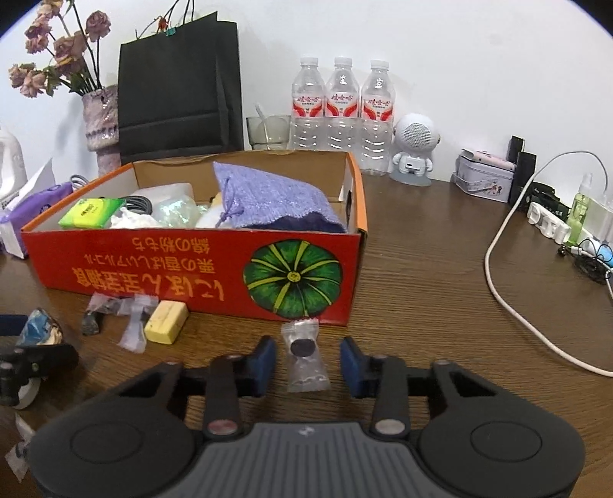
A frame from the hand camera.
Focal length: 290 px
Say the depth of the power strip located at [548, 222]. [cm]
32.9 cm.
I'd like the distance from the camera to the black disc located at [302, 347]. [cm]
Roughly 16.7 cm.
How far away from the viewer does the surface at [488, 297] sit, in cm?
The camera is 21.9 cm from the surface at [488, 297].
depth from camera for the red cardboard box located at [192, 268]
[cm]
Maybe 17.2 cm.
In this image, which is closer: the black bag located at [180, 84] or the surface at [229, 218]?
The surface at [229, 218] is closer.
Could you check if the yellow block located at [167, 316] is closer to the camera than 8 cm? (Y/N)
N
